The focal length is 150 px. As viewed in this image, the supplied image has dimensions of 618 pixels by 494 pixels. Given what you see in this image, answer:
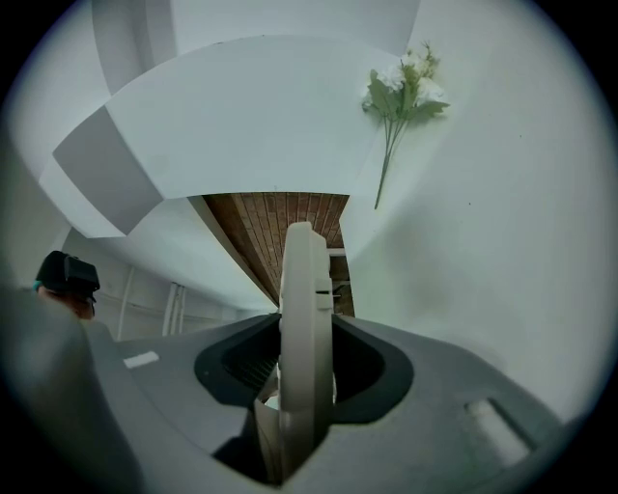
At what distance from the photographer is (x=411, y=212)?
237 mm

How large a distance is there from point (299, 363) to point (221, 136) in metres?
0.457

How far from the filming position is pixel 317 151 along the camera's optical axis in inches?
13.94

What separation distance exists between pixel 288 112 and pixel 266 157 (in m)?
0.136

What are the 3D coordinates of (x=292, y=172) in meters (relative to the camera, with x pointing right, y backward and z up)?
(-0.049, -0.408, 0.216)

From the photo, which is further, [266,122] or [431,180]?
[266,122]

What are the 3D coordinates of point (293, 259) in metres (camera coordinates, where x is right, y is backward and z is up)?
(-0.010, -0.095, -0.010)

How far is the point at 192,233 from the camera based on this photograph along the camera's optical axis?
2.406ft

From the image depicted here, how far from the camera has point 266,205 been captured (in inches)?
31.67

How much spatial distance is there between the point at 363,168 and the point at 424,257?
1.047 feet

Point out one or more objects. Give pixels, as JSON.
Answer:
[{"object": "flowers", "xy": [401, 91]}]

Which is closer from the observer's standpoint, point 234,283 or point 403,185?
point 403,185

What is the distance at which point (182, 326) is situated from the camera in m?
2.027

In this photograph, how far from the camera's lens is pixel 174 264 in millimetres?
1125

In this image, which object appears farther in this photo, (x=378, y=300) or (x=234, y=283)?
(x=234, y=283)

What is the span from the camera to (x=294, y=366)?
0.226 feet

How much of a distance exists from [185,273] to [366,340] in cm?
191.2

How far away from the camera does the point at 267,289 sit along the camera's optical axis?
2.514m
